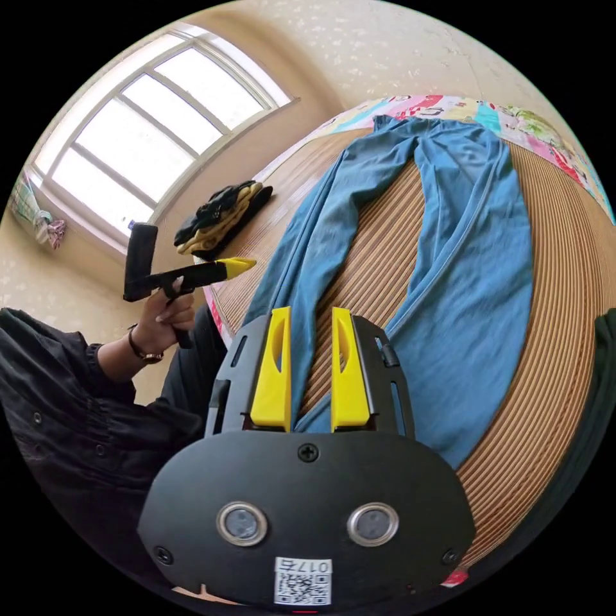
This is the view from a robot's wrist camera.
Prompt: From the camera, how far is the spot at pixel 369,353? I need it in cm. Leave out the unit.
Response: 8.4

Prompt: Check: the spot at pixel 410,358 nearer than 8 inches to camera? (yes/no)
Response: yes

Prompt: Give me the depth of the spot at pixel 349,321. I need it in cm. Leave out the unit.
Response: 10.5

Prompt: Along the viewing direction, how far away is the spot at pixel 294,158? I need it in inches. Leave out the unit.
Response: 23.3

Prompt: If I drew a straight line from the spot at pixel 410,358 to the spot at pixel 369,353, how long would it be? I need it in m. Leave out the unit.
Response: 0.090

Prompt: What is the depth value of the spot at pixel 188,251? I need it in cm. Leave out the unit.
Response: 48.7

